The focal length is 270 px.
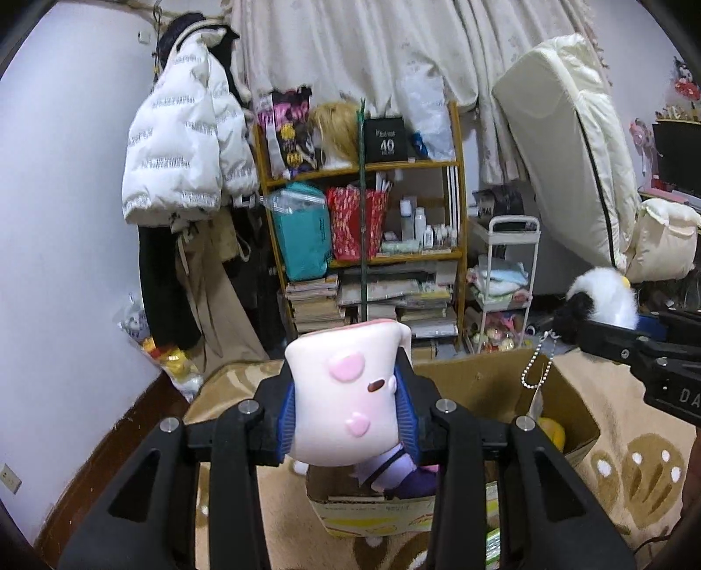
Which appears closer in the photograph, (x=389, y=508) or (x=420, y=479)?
(x=389, y=508)

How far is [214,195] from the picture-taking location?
63.2 centimetres

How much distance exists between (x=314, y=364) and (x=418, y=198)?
43.61 inches

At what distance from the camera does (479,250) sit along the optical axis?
966 mm

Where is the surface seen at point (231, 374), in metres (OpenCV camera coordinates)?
(-0.221, 0.170, 0.469)

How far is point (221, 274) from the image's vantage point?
0.892 meters

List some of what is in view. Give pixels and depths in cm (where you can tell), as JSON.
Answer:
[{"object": "hanging white jacket", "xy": [184, 154], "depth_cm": 53.8}, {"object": "leaning mattress", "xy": [570, 154]}, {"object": "pink marshmallow plush", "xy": [348, 394], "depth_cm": 8.8}, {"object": "loaded shelf", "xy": [372, 227], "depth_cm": 90.1}, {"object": "white cart", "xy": [504, 285], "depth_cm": 79.2}, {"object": "open cardboard box", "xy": [565, 394], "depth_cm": 18.5}]

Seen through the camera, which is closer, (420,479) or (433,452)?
(433,452)

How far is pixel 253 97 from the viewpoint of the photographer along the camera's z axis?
2.904ft

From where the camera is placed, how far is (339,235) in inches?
36.32

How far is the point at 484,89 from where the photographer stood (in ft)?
2.516

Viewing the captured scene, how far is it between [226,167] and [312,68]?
597mm

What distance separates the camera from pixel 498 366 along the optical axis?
258mm

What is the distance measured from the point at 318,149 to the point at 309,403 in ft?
3.220

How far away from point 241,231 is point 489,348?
1081mm

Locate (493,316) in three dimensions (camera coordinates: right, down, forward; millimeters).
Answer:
(658, 137, 1077)

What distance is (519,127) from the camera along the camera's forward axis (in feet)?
2.402

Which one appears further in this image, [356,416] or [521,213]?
[521,213]
